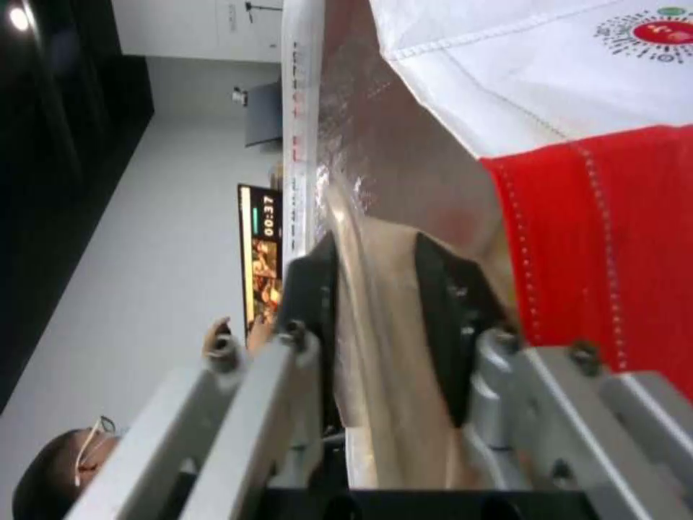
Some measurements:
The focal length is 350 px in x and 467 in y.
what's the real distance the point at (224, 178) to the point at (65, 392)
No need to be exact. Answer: Roughly 2.3 m
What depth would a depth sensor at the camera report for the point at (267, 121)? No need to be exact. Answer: Roughly 1.8 m
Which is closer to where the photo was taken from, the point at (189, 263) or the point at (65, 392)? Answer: The point at (65, 392)
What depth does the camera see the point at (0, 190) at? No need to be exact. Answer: Roughly 3.1 m
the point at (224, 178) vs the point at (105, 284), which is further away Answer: The point at (224, 178)
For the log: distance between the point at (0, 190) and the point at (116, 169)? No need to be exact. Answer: Roughly 1.2 m
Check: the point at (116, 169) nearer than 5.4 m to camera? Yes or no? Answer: Yes
